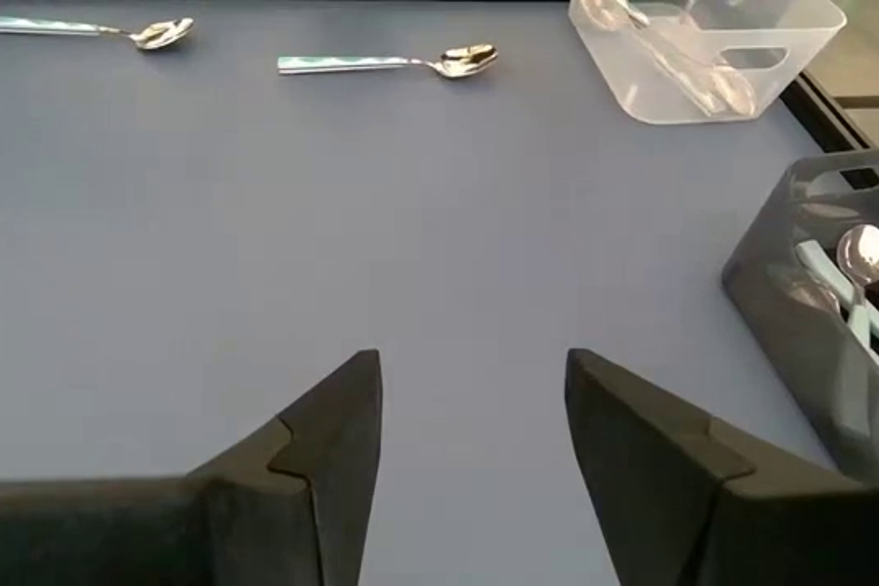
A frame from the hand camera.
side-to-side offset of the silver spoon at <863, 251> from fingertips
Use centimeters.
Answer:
right by 27 cm
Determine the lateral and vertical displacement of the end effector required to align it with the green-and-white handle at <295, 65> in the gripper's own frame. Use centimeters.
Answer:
left by 11 cm; up by 8 cm
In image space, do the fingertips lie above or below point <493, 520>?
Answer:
above
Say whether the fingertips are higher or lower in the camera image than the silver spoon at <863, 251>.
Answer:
lower
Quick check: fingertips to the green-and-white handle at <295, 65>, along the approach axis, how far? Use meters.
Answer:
~0.37 m
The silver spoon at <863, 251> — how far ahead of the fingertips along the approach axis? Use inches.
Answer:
~9 in
